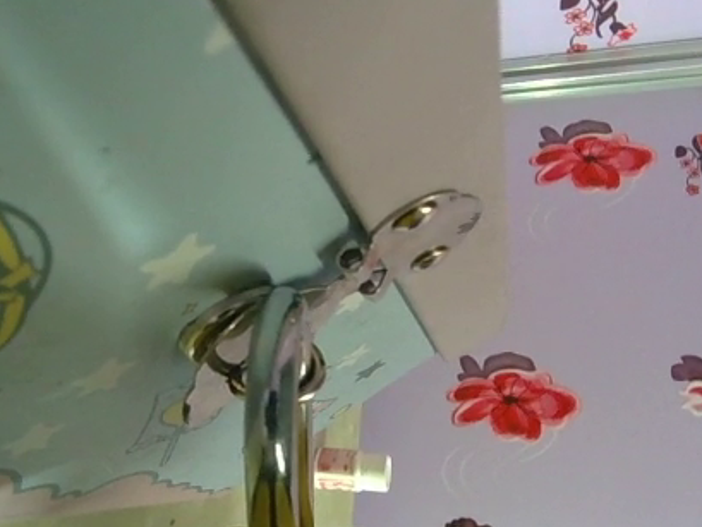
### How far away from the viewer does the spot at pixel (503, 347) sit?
Approximately 693 millimetres

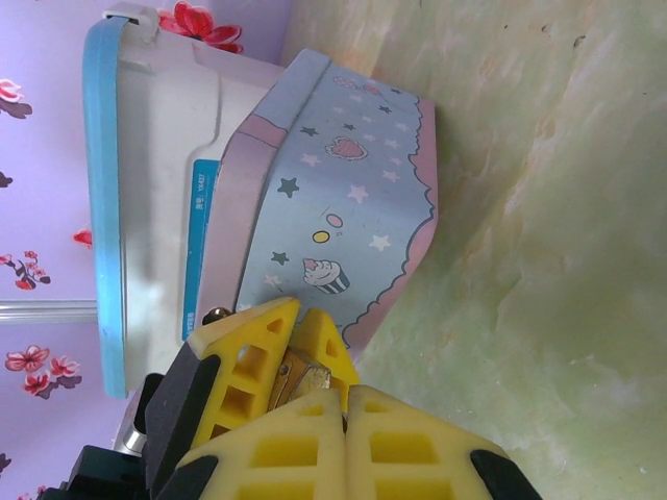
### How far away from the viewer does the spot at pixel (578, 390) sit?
Approximately 140 millimetres

